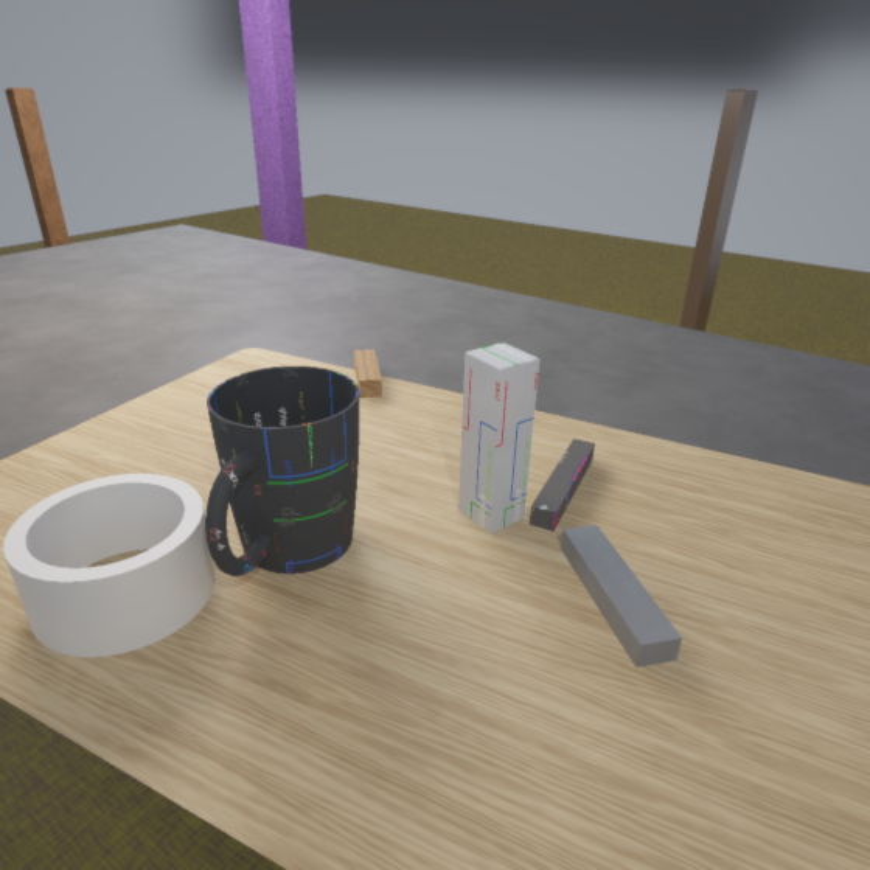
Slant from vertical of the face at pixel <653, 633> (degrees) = 90
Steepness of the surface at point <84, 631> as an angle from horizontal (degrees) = 90
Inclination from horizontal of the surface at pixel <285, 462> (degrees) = 87
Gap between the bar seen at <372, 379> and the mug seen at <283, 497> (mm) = 172
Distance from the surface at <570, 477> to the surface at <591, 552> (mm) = 82
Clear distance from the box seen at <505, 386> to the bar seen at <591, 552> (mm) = 36
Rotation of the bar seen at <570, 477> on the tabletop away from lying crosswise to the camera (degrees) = 64
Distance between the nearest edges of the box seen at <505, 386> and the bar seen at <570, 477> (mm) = 5
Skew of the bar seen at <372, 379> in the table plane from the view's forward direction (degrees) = 10
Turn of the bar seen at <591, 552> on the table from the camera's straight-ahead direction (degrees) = 14
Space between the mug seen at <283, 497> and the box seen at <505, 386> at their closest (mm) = 65
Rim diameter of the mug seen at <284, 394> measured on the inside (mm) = 79
